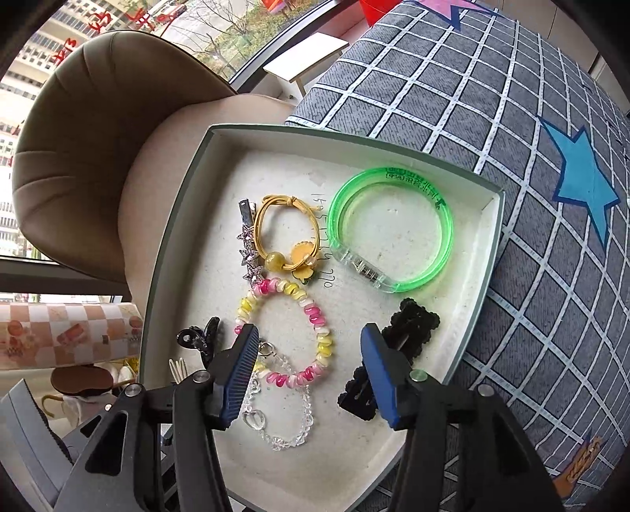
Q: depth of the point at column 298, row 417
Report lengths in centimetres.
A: Around 15.5 centimetres.
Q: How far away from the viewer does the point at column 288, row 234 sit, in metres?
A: Estimated at 0.166 metres.
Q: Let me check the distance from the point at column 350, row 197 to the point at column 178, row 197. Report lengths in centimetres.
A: Just about 12.8 centimetres.
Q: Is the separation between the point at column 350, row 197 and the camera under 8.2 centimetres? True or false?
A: false
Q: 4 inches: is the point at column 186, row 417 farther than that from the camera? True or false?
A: false
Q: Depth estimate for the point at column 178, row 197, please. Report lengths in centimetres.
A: About 16.2 centimetres.
